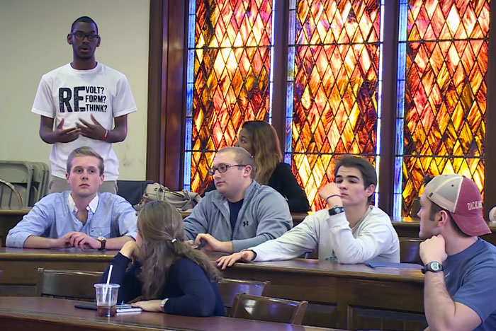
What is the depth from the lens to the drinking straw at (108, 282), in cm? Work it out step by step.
Edges: (112, 264), (103, 300)
True size across the view ~ 10.6 cm
Size in pixels = sqrt((112 - 103)**2 + (300 - 264)**2) = 37 px
Focal length ~ 1540 px
Distance from the camera = focal length * true size / size in pixels = 1540 * 10.6 / 37 = 441.2 cm
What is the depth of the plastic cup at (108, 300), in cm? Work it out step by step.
Edges: (105, 283), (105, 316)
True size across the view ~ 9.8 cm
Size in pixels = 316 - 283 = 33 px
Distance from the camera = focal length * true size / size in pixels = 1540 * 9.8 / 33 = 457.3 cm
